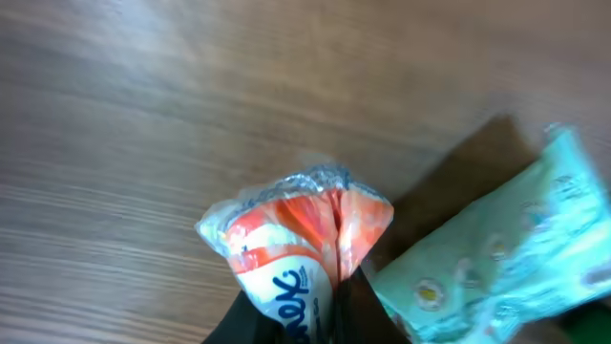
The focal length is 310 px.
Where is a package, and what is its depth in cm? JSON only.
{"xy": [512, 264], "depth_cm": 13.9}
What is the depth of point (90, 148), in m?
0.144
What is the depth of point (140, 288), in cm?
16.3
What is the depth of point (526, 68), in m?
0.148
